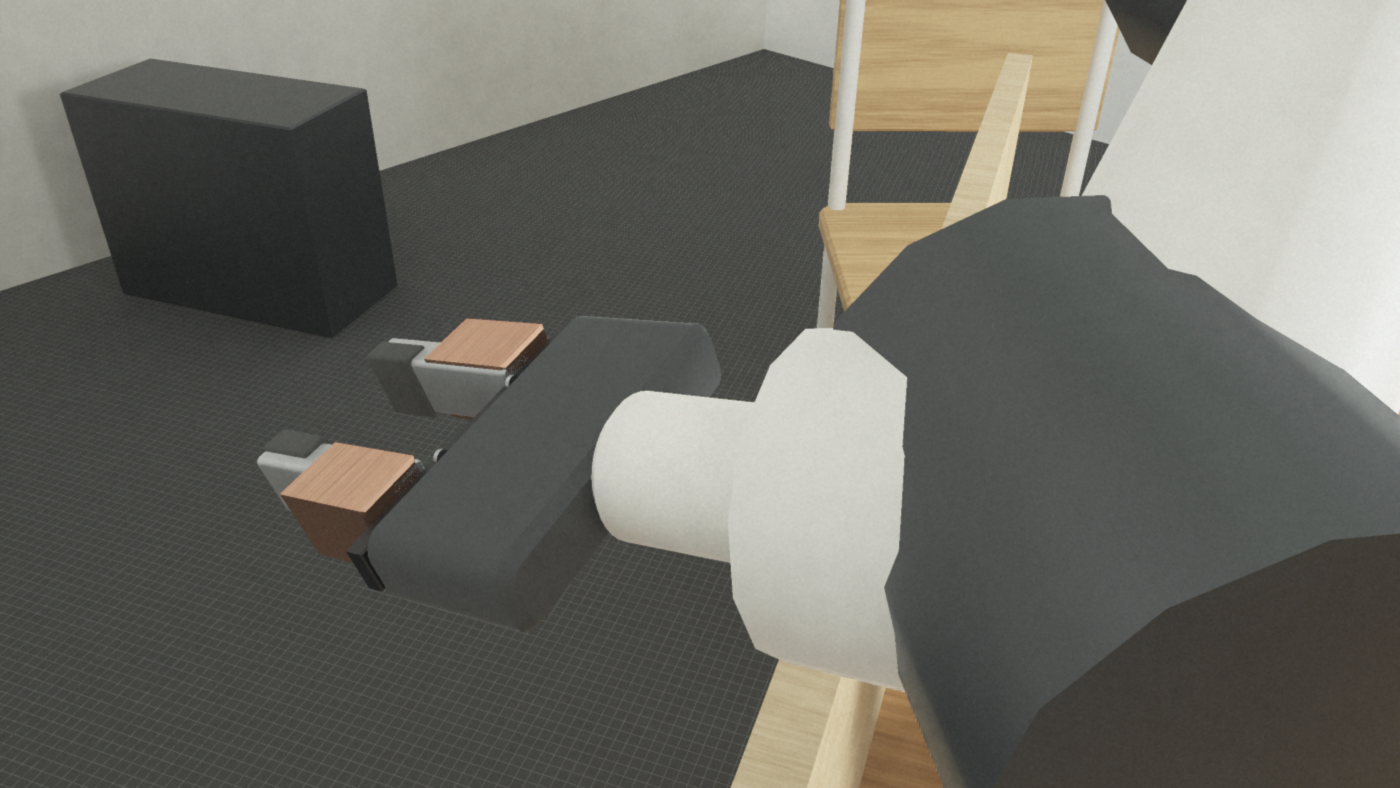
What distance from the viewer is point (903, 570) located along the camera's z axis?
202 millimetres

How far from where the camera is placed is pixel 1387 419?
181 mm

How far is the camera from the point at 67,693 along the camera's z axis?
1484 mm

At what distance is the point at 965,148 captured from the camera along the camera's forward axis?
3236 millimetres

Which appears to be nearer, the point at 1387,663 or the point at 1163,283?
the point at 1387,663

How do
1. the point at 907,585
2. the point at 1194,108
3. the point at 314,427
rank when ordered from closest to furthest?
1. the point at 907,585
2. the point at 1194,108
3. the point at 314,427

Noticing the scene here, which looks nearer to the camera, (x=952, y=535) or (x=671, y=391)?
(x=952, y=535)

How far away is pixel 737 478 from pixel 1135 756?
0.301 feet

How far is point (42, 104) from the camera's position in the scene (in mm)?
2333

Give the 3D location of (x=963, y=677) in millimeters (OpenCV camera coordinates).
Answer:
(43, 47, 177)

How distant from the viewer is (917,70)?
1.63 meters

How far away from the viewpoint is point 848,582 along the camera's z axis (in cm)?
21.3

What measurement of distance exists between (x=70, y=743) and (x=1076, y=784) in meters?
1.58

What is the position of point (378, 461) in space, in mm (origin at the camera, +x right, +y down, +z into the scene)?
(-89, 19, 300)

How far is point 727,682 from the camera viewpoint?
1.52 meters

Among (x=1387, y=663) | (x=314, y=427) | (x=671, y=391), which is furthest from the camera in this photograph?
(x=314, y=427)

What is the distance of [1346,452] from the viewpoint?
0.534ft

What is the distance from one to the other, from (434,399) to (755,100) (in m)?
3.37

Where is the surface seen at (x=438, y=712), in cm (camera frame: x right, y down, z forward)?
(-35.5, 43.2, 146.7)

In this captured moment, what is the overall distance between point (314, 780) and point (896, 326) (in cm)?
136.1

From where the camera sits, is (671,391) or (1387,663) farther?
(671,391)

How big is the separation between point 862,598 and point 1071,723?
0.191ft

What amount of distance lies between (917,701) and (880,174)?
297.1 cm
